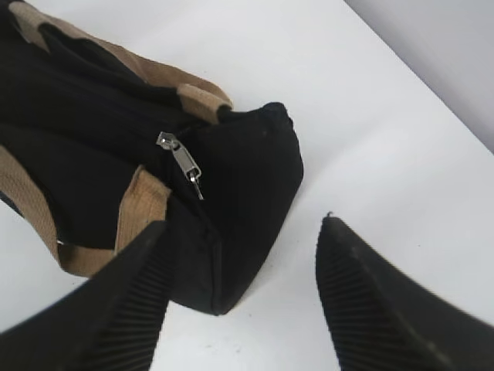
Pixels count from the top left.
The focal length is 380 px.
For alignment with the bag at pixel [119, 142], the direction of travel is left.
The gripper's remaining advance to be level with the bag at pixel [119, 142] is 8 inches.
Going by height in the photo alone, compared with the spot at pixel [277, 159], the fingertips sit lower.
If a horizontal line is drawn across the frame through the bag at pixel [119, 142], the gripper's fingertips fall below it.
